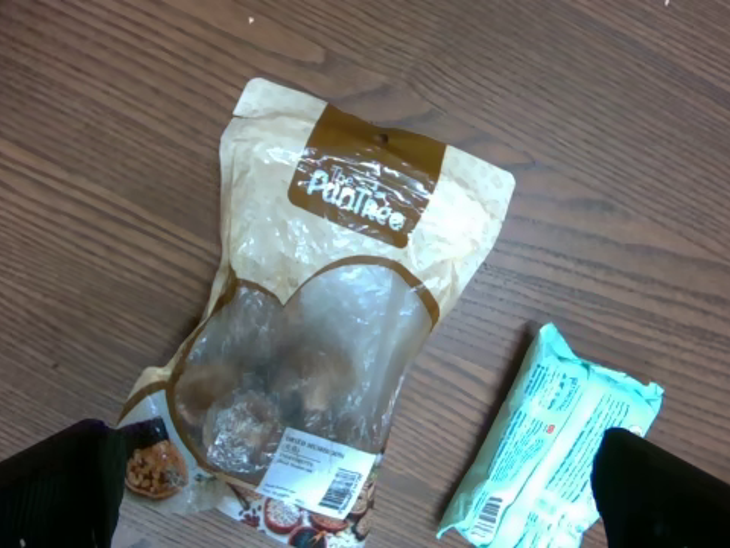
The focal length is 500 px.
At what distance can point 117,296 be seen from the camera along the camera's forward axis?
261mm

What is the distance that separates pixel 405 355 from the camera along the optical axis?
10.19 inches

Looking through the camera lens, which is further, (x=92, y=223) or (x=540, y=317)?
(x=540, y=317)

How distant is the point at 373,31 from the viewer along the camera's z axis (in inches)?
10.78

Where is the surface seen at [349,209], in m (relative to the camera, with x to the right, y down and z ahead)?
(-0.008, -0.033, 0.251)

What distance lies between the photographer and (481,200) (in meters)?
0.268

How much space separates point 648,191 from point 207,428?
27.4 cm

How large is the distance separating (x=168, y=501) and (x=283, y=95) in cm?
21.3

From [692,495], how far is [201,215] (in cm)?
24.6

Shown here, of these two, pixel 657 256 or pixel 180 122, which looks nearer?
pixel 180 122

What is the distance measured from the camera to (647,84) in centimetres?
28.9

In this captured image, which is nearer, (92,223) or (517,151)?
(92,223)

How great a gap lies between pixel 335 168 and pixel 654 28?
20.8cm

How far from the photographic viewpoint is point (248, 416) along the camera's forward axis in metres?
0.228

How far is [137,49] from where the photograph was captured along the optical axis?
0.262m

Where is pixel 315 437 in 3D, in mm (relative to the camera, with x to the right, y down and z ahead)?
(-24, 78, 234)

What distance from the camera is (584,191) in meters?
0.286

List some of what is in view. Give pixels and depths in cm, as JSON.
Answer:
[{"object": "teal packet", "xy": [551, 442], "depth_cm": 25.8}]
